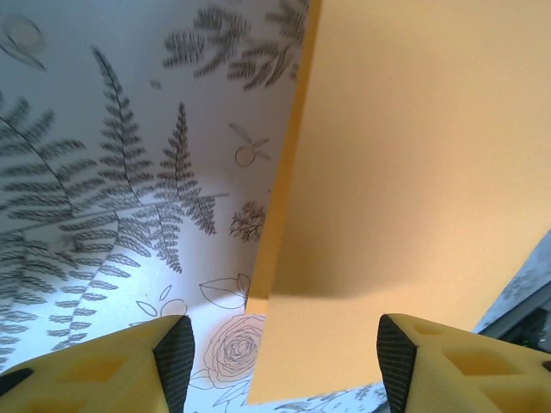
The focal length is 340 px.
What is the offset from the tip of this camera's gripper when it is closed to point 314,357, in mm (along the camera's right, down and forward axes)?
(11, 18, 22)

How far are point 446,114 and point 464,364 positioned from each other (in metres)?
0.061

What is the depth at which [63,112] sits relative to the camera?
0.094 metres

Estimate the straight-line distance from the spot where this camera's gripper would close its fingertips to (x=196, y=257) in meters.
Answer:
0.053

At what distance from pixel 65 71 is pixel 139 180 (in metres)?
0.037

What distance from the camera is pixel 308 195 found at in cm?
8.9

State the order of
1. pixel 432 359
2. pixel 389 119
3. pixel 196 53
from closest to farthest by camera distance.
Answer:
pixel 432 359 → pixel 389 119 → pixel 196 53

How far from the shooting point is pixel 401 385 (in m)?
0.076

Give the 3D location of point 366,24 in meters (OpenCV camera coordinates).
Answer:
(0.021, -0.043, 0.079)

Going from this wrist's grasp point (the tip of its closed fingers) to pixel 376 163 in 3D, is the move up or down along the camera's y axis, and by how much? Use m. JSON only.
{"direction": "up", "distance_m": 0.046}

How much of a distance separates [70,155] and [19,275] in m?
0.039

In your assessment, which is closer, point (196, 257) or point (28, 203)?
point (28, 203)

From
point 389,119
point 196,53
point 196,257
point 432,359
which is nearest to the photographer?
point 432,359

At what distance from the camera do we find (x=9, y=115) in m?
0.088

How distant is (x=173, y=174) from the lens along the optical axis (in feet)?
0.384

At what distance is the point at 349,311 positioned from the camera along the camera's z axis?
0.357 feet

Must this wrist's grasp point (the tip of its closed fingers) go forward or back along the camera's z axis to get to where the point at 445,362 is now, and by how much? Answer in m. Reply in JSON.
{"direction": "back", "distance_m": 0.030}

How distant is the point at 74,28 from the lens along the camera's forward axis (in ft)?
0.296

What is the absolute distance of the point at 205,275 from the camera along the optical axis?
136 millimetres

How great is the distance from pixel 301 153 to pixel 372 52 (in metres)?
0.029

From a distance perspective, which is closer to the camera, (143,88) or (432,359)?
(432,359)

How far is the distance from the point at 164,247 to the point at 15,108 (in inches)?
2.38

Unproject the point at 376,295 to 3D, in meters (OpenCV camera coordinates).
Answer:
(0.032, 0.029, 0.109)

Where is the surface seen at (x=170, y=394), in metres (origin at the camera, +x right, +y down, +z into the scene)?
(-0.025, 0.043, 0.077)

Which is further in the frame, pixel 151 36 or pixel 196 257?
pixel 196 257

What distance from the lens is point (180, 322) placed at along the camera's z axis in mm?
83

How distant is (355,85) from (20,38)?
0.281 feet
